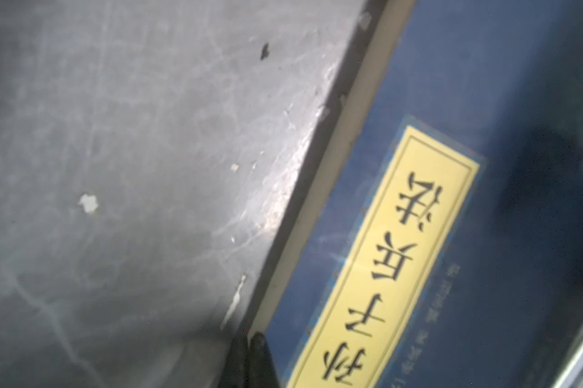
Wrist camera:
What tool-frame translation puts the tip on the yellow label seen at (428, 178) in millimeters? 50 right, 50 up and 14 forward
